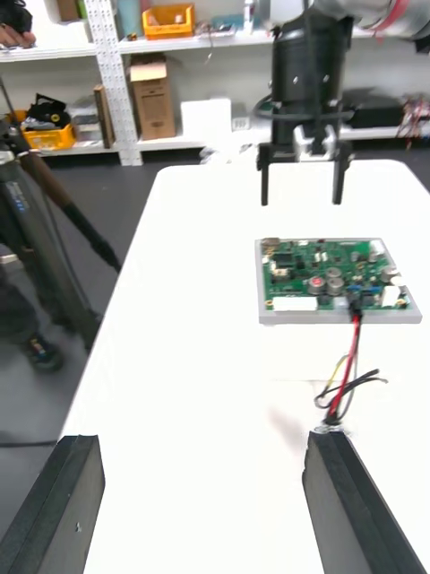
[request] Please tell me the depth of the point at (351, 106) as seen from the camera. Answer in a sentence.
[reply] The camera is 2.52m from the point at (351, 106).
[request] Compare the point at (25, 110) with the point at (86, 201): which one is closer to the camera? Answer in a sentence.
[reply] The point at (86, 201) is nearer the lens.
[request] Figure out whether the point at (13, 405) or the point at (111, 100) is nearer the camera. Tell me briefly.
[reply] The point at (13, 405), by the look of it.
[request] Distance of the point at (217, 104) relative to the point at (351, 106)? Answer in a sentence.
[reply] The distance is about 0.97m.
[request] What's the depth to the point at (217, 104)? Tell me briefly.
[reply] Close to 2.48m.
